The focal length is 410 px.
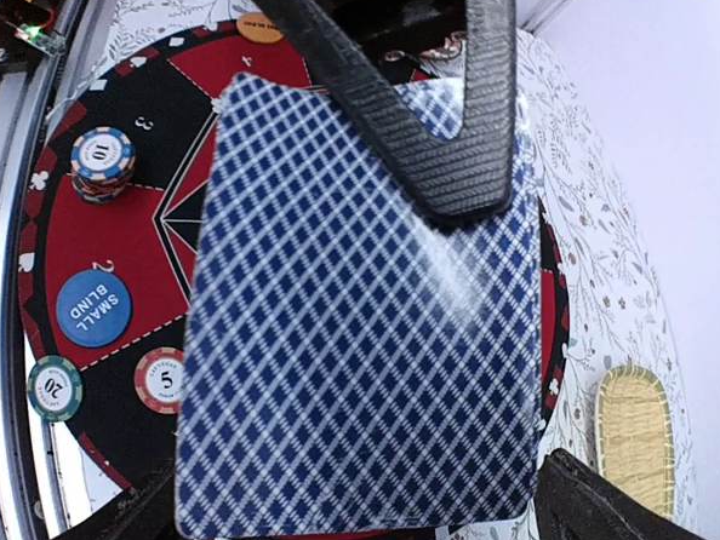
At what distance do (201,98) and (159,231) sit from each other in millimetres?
122

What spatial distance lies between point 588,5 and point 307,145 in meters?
0.779

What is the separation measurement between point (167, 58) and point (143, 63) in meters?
0.022

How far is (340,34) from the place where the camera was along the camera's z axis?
77 millimetres

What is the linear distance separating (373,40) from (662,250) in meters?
0.610

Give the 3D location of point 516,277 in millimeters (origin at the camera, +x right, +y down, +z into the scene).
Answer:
(31, 2, 77)

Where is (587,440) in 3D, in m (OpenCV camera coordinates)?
(0.228, 0.171, 0.347)

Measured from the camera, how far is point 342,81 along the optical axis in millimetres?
80

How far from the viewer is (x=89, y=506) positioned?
0.573 ft

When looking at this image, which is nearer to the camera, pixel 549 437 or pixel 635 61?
pixel 549 437

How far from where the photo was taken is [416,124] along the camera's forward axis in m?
0.078

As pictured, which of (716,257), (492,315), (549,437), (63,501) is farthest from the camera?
(716,257)

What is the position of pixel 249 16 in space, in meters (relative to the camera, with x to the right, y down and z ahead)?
(-0.109, -0.250, 0.344)

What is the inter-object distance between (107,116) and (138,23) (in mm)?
120

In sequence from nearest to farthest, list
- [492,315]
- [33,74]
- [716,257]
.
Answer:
1. [492,315]
2. [33,74]
3. [716,257]

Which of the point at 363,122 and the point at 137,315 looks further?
the point at 137,315

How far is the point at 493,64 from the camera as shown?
7.3 cm

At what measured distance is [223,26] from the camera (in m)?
0.331

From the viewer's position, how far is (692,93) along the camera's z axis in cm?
42.9

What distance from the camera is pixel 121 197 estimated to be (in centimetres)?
24.3

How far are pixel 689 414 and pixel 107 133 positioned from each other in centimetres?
75.8

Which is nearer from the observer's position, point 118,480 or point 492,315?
point 492,315

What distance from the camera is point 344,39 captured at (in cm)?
7.7
